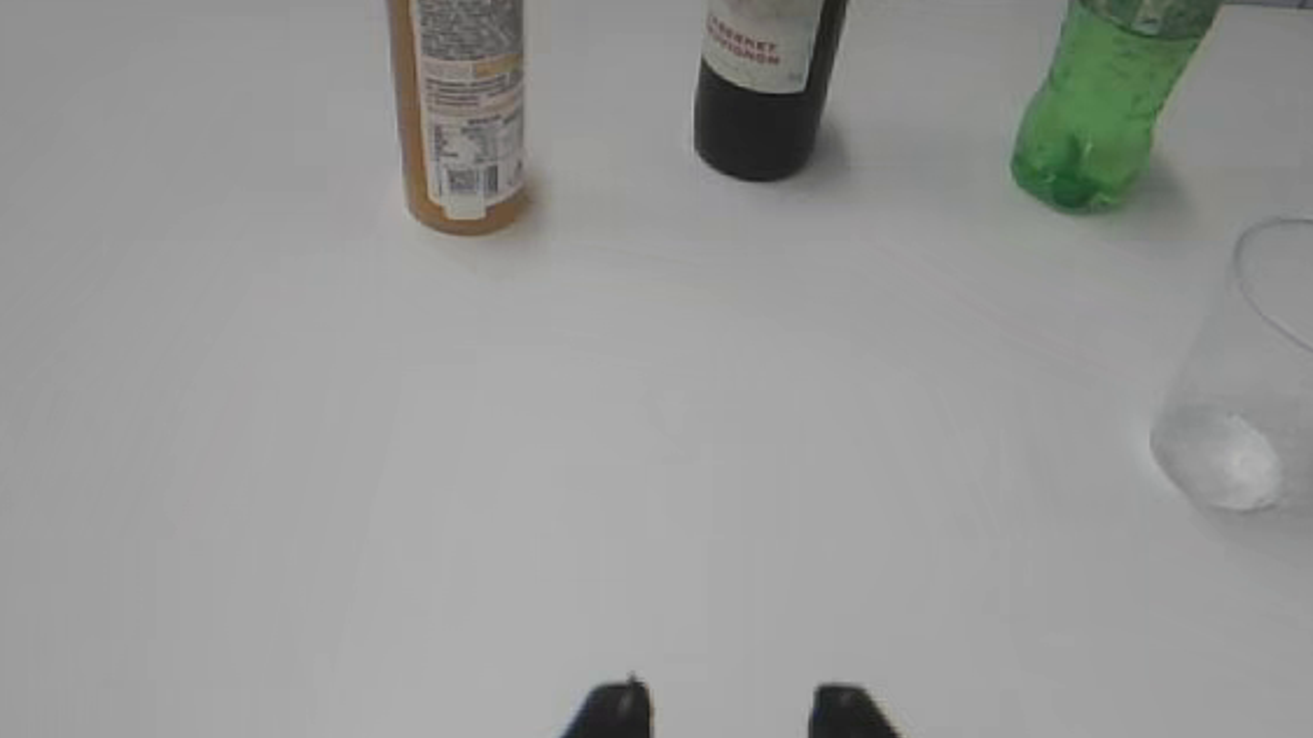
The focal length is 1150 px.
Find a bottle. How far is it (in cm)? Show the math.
Pixel: (1145, 5)
Edges: (1062, 34), (1172, 85)
Apparent size = sqrt((1172 - 1062)^2 + (85 - 34)^2) = 121 px
Real size ≈ 5.2 cm
Distance from the camera = focal length * real size / apparent size = 1150 * 5.2 / 121 = 49.4 cm
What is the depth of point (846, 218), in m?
0.518
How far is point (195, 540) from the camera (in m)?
0.369
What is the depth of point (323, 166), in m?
0.494
